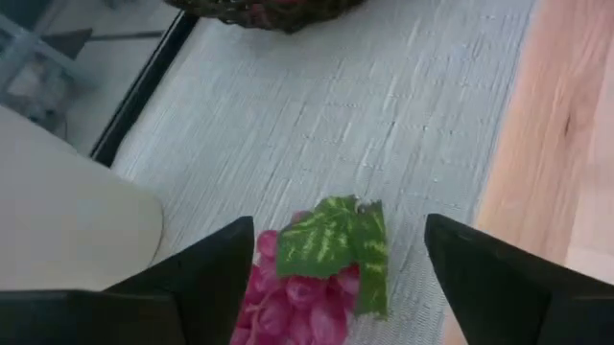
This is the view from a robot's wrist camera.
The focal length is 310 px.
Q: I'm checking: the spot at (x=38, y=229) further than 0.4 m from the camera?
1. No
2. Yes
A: 1. No
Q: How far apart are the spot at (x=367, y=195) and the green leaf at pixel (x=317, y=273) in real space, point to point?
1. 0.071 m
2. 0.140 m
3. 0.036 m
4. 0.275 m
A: 1. 0.071 m
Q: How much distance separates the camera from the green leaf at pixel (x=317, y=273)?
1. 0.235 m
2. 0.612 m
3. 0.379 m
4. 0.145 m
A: 4. 0.145 m
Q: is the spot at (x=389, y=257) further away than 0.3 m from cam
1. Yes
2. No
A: 2. No
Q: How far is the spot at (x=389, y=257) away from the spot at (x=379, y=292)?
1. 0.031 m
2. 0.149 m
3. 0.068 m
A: 1. 0.031 m
